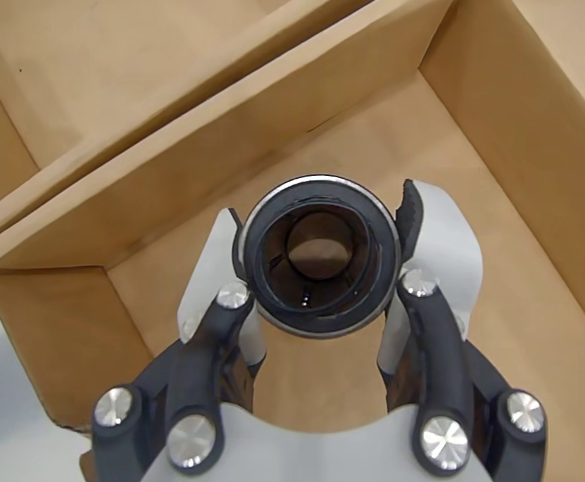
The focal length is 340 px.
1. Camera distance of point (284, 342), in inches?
Roughly 7.1 inches.
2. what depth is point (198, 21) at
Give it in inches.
Roughly 7.4 inches.
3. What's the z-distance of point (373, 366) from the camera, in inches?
Roughly 6.9 inches.
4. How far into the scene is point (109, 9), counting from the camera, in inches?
Roughly 7.7 inches.
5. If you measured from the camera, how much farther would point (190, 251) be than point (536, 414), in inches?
Roughly 4.8 inches.
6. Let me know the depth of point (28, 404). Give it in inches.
Roughly 7.8 inches.
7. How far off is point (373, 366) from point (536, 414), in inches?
Roughly 4.5 inches.
